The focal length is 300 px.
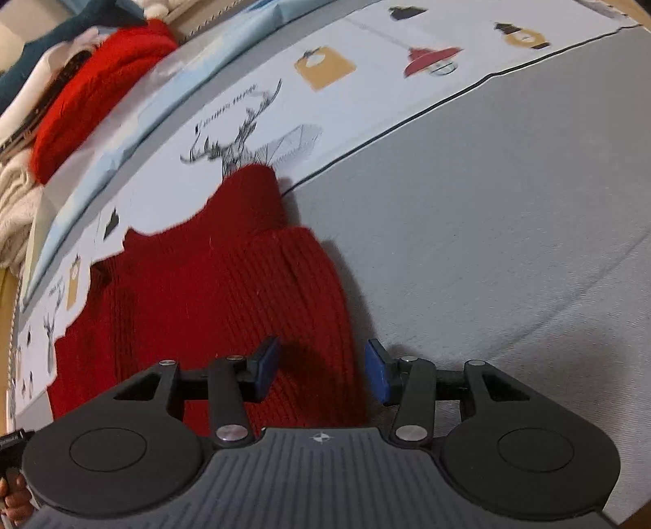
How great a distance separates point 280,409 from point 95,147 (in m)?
0.909

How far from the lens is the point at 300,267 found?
0.550ft

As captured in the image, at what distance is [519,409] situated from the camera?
58 millimetres

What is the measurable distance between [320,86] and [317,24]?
22.8 centimetres

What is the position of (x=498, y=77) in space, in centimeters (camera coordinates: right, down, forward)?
(17.3, -19.1, 21.5)

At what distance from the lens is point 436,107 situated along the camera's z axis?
0.234 m

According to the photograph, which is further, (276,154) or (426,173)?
(276,154)

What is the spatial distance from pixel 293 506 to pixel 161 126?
2.211 ft

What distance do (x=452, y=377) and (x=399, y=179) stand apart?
0.175m

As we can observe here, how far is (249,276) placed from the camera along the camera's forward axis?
6.93 inches

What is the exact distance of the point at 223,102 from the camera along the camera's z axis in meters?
0.419

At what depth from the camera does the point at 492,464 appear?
0.143ft

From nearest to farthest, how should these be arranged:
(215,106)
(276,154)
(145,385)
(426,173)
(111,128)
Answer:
(145,385) → (426,173) → (276,154) → (215,106) → (111,128)

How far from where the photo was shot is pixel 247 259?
0.594 ft

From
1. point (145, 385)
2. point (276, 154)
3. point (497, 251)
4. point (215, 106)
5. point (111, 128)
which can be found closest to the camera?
point (145, 385)

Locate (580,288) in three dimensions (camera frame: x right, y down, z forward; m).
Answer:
(0.160, 0.010, 0.138)

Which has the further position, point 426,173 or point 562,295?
point 426,173

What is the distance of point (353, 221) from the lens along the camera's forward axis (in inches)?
9.02

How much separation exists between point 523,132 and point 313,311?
0.715ft

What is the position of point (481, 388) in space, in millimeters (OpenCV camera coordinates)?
(44, 32, 72)

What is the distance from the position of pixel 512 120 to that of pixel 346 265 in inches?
7.48

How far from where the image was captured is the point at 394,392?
9.0 centimetres

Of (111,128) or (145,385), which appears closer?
(145,385)
